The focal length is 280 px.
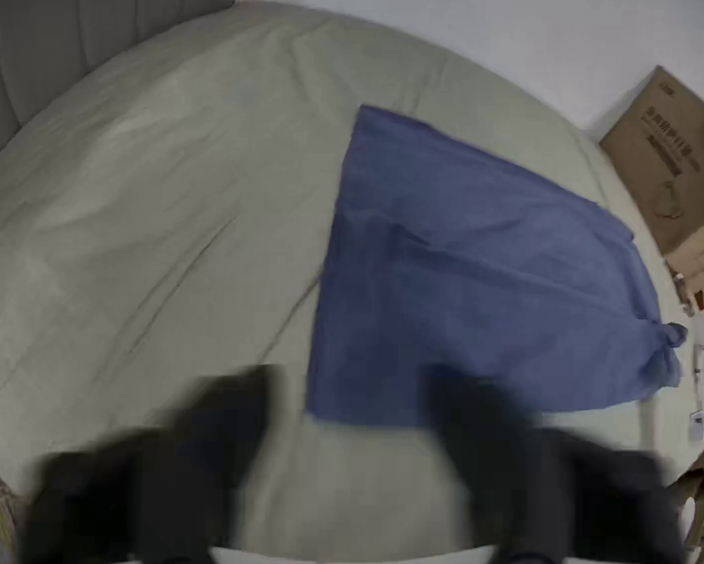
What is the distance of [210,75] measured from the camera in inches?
11.41

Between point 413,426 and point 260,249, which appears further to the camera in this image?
point 260,249

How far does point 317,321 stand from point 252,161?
161 millimetres

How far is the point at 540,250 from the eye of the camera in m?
0.29

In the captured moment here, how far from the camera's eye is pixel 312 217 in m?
0.23

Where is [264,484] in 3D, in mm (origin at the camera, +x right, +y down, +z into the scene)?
(-50, 120, 135)

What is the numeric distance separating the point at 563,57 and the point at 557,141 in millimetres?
451

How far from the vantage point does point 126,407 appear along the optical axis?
129mm

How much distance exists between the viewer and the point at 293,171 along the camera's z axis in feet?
0.80

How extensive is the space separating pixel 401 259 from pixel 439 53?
2.474ft

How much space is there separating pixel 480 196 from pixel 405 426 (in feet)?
0.86

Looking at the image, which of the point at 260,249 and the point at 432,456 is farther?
the point at 260,249

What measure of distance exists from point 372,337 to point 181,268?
0.14 meters

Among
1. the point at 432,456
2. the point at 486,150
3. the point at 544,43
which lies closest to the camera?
the point at 432,456

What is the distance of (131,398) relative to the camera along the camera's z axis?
0.434 ft

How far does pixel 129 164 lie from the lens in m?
0.20

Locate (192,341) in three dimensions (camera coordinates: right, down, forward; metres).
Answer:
(-0.100, 0.040, 0.160)

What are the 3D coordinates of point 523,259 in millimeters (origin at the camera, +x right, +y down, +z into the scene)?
(189, -21, 275)

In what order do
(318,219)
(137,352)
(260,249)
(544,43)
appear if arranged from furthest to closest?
(544,43) → (318,219) → (260,249) → (137,352)

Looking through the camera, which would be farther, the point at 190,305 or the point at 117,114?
the point at 117,114

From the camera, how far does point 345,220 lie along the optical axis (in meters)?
0.23

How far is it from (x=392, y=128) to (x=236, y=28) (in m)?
0.45

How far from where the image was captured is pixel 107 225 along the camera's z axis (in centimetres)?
17.1
